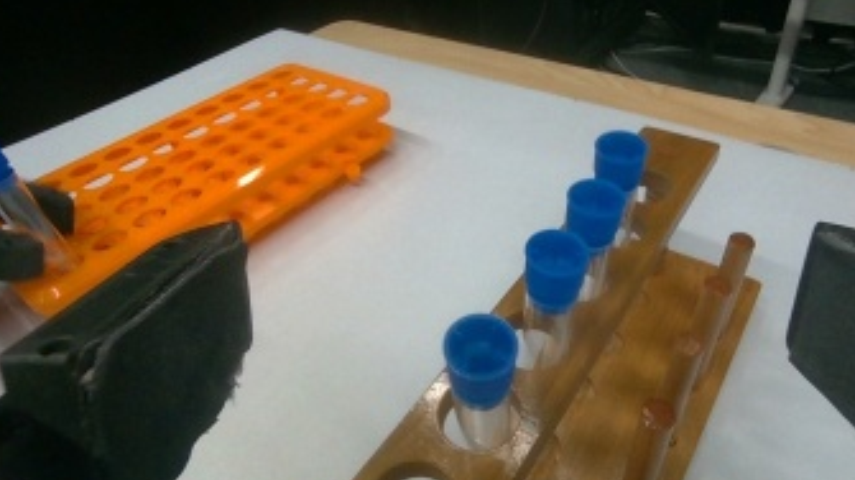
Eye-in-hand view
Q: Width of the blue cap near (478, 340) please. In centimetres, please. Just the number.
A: 1.4
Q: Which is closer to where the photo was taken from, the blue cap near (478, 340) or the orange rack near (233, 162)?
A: blue cap
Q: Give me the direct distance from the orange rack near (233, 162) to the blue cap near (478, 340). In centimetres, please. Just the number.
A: 26.8
